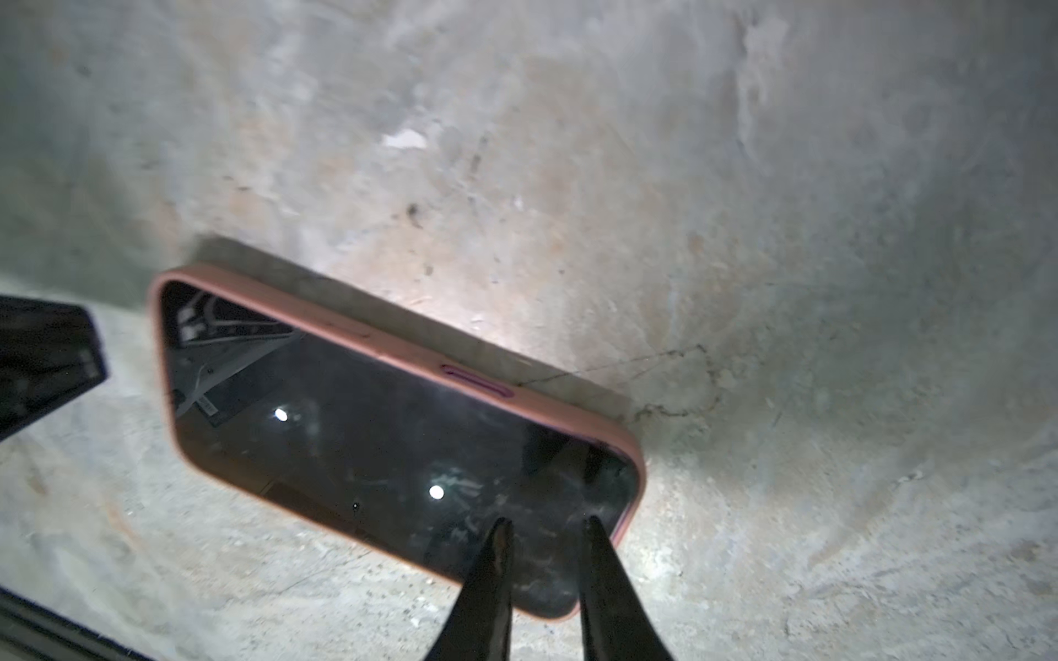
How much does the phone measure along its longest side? 151 mm
